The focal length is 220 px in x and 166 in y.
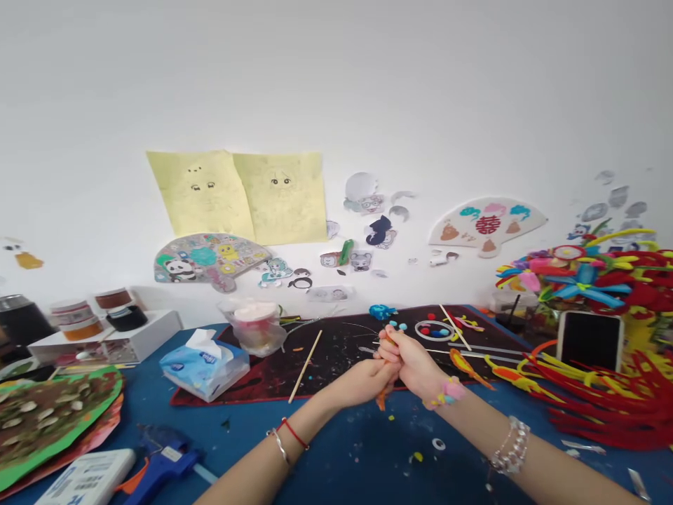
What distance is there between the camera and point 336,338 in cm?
53.9

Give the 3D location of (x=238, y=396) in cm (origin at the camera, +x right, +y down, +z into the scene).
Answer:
(-17.5, 33.8, 37.3)

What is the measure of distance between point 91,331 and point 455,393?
0.78 metres

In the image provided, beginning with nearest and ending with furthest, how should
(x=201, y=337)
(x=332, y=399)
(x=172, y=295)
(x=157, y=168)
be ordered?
(x=332, y=399), (x=201, y=337), (x=157, y=168), (x=172, y=295)

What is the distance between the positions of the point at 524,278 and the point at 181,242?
2.645 feet

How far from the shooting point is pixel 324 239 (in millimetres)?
615

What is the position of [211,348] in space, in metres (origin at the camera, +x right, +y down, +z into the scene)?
(-0.230, 0.231, 0.386)

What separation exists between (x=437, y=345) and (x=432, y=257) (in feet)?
1.02

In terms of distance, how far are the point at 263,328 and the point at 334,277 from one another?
270 millimetres

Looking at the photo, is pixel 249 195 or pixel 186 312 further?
pixel 186 312

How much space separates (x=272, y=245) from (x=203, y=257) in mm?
200

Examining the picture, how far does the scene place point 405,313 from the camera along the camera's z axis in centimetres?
65.2

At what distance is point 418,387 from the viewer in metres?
0.28

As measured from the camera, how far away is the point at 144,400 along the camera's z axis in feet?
1.22

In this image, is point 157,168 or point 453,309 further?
point 453,309

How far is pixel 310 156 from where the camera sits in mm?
557

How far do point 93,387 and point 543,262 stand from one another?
928 millimetres

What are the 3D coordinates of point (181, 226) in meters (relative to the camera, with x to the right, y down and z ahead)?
(-0.411, -0.091, 0.571)

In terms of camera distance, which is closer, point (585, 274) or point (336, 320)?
point (585, 274)

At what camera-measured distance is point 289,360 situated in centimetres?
46.0

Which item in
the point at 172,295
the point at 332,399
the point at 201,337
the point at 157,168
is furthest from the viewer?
the point at 172,295

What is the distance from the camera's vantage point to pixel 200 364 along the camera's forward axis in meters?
0.38

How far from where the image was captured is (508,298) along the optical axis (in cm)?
61.2
